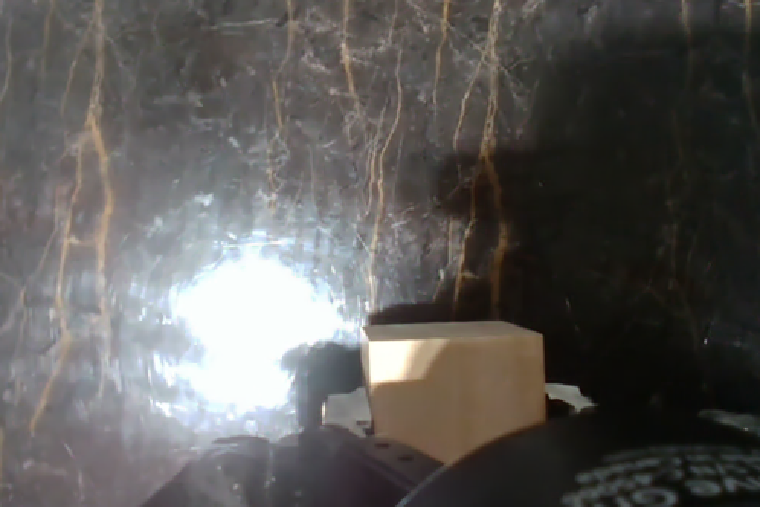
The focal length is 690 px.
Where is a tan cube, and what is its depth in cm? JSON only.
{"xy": [457, 377], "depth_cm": 18.0}
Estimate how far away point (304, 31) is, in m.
0.259
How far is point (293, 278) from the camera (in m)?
0.257
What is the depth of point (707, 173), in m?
0.254
